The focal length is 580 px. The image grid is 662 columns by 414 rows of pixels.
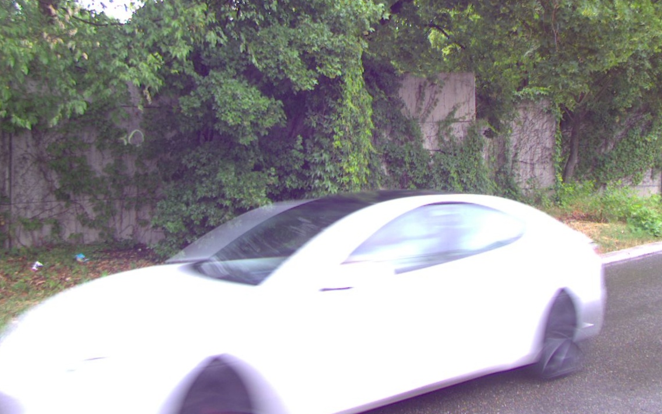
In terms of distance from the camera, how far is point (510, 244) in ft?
15.0

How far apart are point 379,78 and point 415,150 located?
156cm

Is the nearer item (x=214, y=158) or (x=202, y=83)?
(x=202, y=83)

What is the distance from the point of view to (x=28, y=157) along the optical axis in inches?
336

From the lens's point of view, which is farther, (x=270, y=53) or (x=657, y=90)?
(x=657, y=90)

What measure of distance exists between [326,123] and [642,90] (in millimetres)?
15114

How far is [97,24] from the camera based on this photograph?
21.5 feet

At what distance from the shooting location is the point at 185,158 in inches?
309

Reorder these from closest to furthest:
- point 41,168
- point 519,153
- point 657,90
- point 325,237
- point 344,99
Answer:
1. point 325,237
2. point 344,99
3. point 41,168
4. point 519,153
5. point 657,90

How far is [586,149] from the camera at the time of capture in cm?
1953

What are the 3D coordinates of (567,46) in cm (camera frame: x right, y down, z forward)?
(473, -311, 1170)

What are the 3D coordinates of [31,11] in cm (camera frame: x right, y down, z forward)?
(-301, -189, 556)

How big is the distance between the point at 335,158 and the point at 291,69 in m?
1.59

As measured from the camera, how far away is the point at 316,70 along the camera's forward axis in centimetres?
708

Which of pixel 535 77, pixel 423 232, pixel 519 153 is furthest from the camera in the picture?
pixel 519 153

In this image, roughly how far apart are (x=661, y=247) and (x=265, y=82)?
833 cm

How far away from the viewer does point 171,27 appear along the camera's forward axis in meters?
5.74

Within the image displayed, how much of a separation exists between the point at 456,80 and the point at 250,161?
590cm

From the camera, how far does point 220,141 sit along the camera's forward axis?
26.6 ft

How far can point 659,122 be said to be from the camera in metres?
19.6

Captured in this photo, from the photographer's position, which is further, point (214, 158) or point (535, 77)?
point (535, 77)

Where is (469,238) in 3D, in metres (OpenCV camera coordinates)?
(1.16, 0.25, 4.98)

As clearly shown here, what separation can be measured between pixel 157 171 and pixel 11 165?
6.92ft
